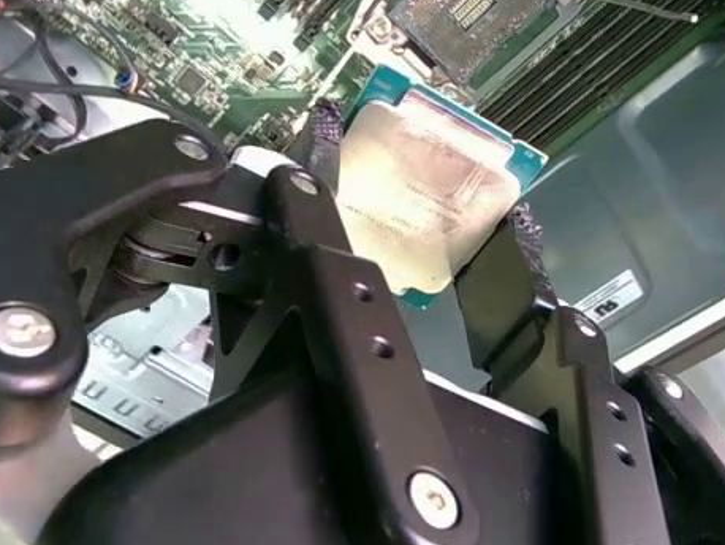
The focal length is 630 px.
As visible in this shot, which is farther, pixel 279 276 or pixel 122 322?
pixel 122 322

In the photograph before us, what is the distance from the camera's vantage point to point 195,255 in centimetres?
10.3

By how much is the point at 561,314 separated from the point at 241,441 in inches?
3.02

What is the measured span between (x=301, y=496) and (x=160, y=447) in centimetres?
1.5

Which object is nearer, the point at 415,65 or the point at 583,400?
the point at 583,400

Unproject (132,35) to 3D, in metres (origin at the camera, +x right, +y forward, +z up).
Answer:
(-0.111, 0.297, 0.114)

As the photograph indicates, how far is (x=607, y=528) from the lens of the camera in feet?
0.239

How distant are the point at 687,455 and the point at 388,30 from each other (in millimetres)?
234

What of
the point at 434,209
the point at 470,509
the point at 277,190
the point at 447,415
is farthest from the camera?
the point at 434,209

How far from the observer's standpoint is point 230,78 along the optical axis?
0.309 metres

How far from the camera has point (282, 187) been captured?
10.6cm

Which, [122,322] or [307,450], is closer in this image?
[307,450]

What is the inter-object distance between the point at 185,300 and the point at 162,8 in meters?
0.137

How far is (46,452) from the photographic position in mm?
63

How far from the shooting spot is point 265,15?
0.286 m

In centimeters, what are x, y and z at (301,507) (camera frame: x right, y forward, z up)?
(-0.6, 6.4, -2.3)

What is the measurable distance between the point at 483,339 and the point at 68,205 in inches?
3.58

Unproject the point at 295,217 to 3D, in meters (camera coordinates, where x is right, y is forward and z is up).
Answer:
(-0.011, 0.099, 0.009)

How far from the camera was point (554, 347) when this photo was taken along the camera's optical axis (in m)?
0.113

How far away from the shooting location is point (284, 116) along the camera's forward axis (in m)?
0.320

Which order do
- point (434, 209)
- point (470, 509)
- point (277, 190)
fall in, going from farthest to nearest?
point (434, 209) > point (277, 190) > point (470, 509)

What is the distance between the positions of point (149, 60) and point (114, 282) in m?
0.240

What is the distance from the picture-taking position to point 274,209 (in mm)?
102
